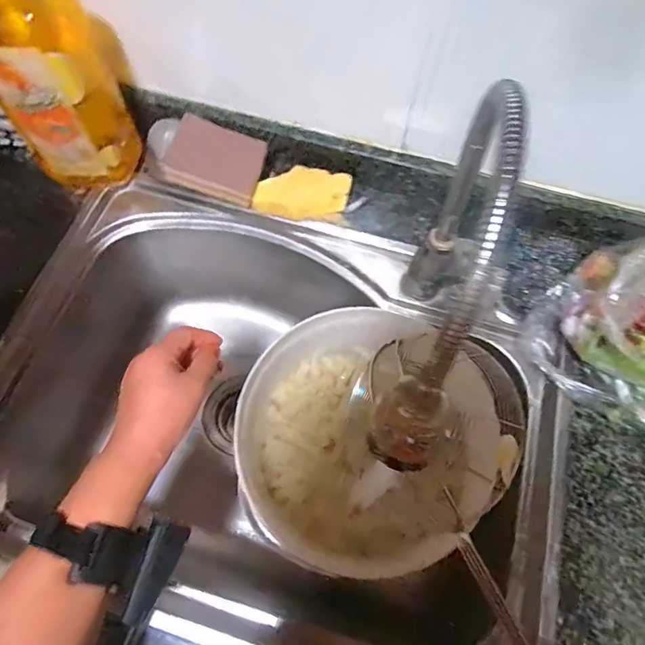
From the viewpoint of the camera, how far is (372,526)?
1.437ft

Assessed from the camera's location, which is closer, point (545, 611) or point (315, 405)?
point (545, 611)

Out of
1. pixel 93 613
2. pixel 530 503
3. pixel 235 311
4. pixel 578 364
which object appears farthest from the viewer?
pixel 235 311

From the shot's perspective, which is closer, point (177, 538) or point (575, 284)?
point (177, 538)

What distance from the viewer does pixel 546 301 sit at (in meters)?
0.475

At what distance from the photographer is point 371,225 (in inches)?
21.49

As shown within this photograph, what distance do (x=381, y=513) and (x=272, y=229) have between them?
0.332m

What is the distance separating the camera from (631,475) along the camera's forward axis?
43.4 cm

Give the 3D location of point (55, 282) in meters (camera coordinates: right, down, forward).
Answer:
(-0.300, -0.045, 0.514)

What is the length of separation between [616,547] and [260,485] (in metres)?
0.332

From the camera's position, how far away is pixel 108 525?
0.312m

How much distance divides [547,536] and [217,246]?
1.786 feet

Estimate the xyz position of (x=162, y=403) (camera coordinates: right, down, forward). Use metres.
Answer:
(-0.126, 0.064, 0.361)

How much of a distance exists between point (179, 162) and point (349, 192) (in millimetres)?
195

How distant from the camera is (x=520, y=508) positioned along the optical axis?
1.435ft

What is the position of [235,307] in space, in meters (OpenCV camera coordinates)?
(-0.133, -0.023, 0.698)

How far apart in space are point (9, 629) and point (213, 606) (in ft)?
0.568

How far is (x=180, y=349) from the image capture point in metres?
0.386

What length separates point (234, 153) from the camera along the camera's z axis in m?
0.515

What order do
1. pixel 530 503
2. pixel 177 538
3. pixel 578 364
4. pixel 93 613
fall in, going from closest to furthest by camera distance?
pixel 93 613 → pixel 177 538 → pixel 530 503 → pixel 578 364

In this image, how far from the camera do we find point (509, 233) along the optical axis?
50.3 cm

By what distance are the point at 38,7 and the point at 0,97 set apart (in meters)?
0.091
